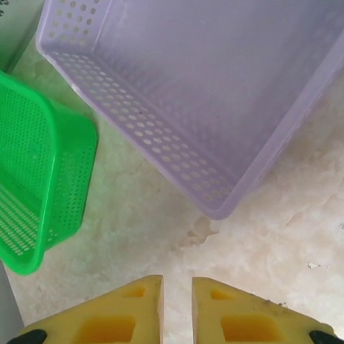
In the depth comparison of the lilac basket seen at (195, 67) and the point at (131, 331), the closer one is the point at (131, 331).
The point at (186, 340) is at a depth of 43.5 cm.
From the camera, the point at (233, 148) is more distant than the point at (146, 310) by 29.1 cm.
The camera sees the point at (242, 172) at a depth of 35.8 cm.
